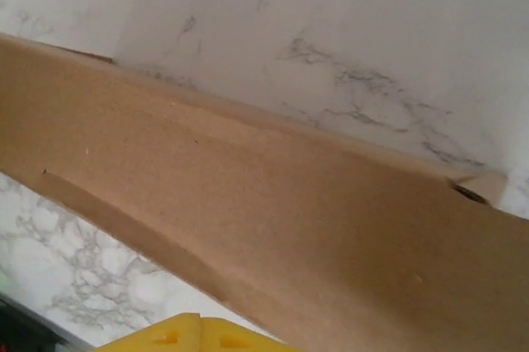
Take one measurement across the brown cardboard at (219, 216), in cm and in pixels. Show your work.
Physical size ≈ 5.1 cm
Edges: (199, 287), (252, 108)
Size in pixels = √((252 − 199)² + (287 − 108)²) = 187 px
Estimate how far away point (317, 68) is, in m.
0.276
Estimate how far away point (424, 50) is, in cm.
24.2
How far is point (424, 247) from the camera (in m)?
0.095
